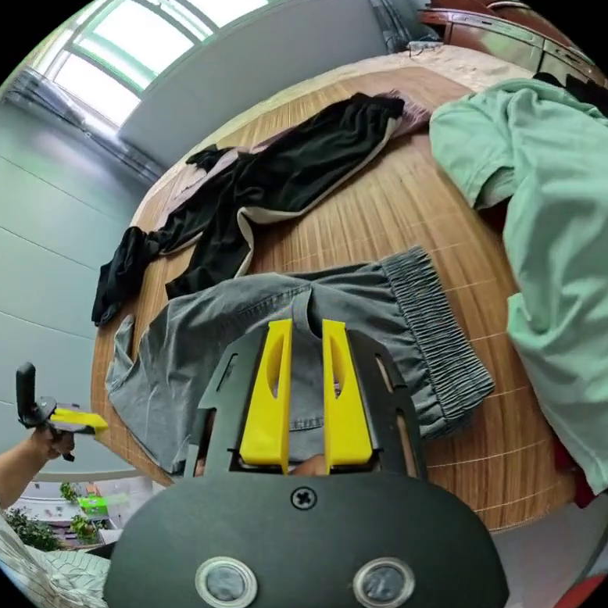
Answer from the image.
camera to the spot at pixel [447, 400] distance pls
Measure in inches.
8.2 in
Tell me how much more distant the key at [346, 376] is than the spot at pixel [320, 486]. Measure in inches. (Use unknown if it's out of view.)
unknown
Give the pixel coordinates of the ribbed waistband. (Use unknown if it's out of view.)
[441, 343]
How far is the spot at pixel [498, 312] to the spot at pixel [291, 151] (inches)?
22.9 in
